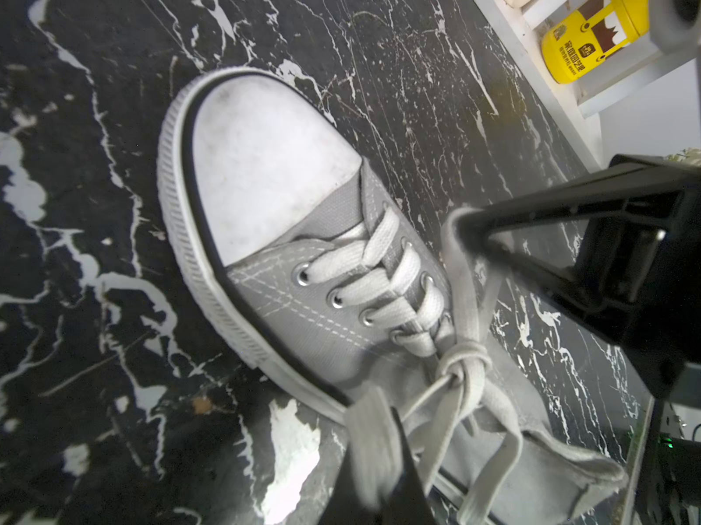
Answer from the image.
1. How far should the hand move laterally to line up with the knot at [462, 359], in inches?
1.4 in to the right
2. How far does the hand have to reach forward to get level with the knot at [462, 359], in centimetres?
about 3.0 cm
